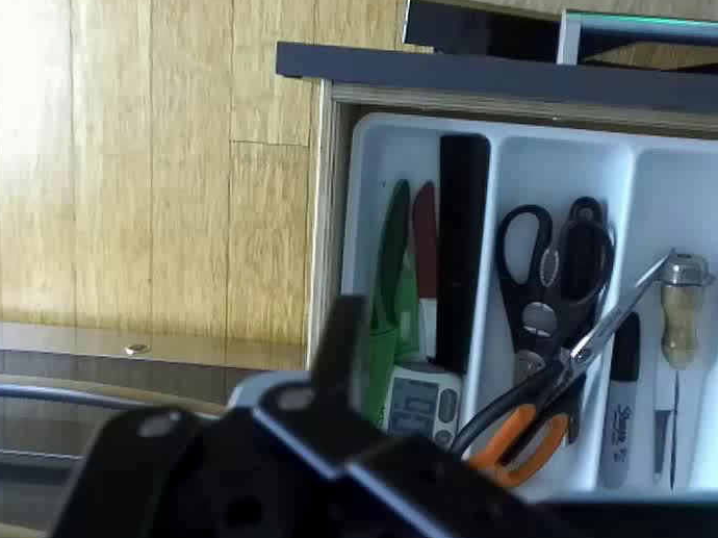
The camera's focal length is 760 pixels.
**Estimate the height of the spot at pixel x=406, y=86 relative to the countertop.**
Roughly 8.1 centimeters

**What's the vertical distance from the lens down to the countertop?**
Roughly 54.0 centimeters

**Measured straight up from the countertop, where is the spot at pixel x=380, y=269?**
Roughly 0.0 centimeters

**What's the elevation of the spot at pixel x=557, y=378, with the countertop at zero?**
Roughly 4.4 centimeters

